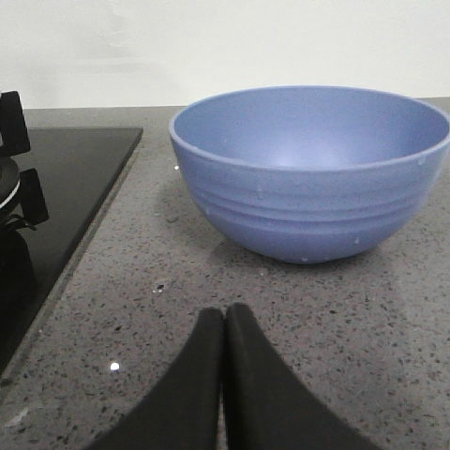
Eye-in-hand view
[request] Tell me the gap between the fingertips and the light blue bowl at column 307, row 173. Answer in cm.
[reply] 8.9 cm
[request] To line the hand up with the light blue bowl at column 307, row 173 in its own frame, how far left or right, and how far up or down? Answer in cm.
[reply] right by 3.2 cm and up by 2.2 cm
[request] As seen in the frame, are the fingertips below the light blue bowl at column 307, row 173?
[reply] yes
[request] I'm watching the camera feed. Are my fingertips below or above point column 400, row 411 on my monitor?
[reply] above
